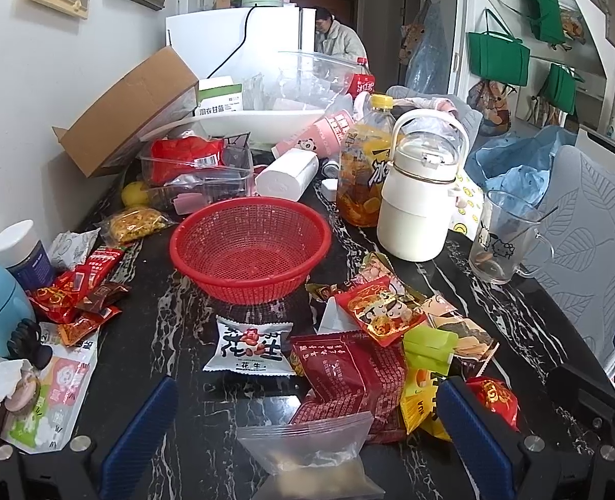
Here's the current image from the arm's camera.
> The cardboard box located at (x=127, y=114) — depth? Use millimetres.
390 millimetres or so.
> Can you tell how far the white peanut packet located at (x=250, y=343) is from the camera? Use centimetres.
It's 24.3 centimetres away.
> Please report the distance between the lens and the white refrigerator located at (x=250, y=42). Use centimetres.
The depth is 86.7 centimetres.
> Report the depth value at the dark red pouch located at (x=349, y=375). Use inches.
I'd say 8.3 inches.
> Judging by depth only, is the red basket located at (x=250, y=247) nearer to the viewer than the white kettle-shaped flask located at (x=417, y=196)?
no
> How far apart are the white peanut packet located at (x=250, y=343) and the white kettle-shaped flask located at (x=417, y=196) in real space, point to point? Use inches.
About 9.7 inches.
